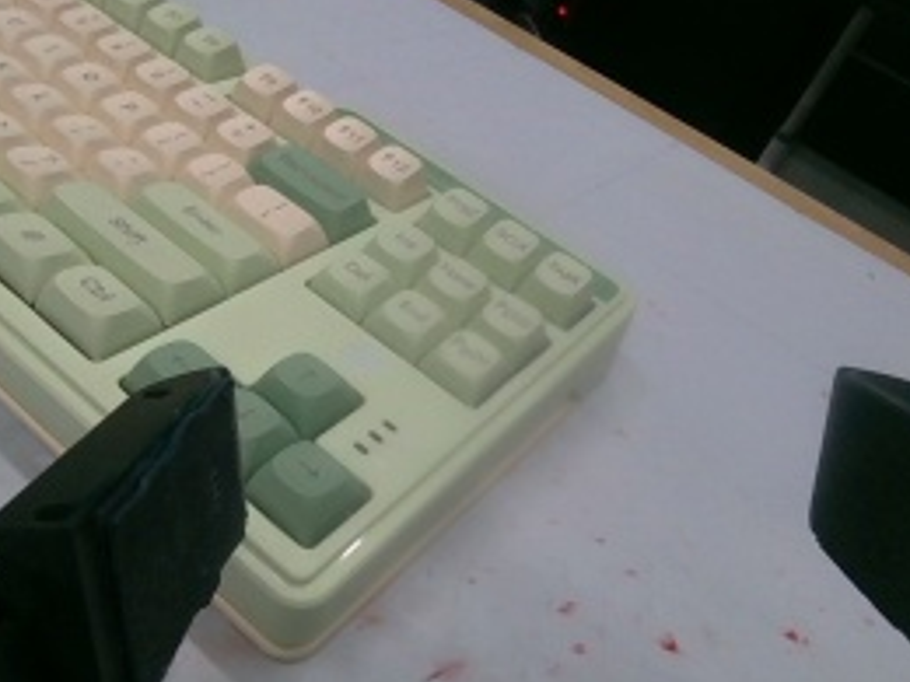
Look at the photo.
**Judging by the photo, is the keyboard at (127, 208) more to the left or more to the right than the green key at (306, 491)?
1. left 2. right**
1

**If the gripper fingers can only open to 40 millimeters, is the green key too wide to fit between them?
1. No 2. Yes**
1

**vertically in the picture, does the green key go down or up to reach the keyboard at (127, 208)?
1. down 2. up**
2

